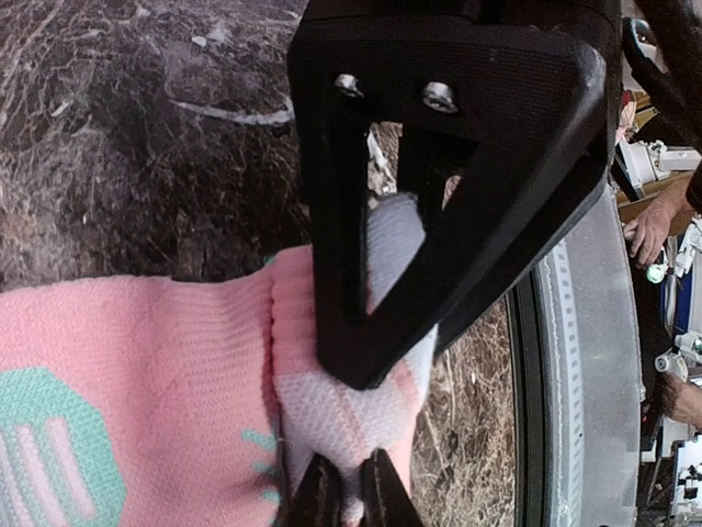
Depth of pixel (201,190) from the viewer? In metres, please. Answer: 0.104m
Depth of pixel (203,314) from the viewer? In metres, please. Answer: 0.092m
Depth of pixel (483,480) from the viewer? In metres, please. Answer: 0.160m
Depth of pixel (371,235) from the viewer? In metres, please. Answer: 0.088m
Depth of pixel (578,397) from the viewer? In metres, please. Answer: 0.253m
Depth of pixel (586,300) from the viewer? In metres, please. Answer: 0.302m
